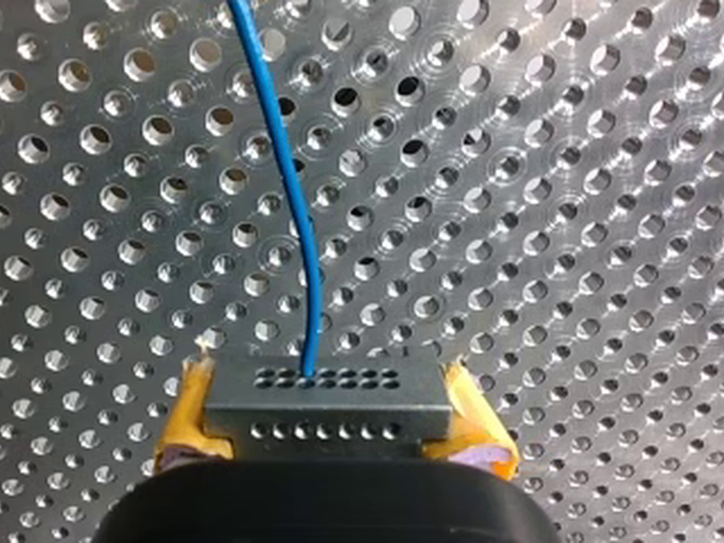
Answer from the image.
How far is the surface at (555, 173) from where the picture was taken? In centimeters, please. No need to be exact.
23

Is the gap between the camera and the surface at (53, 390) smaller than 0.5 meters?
Yep.

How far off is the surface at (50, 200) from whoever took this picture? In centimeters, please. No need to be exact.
22

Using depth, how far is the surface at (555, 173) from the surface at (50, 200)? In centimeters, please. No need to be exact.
17

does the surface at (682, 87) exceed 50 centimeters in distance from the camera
Nope.

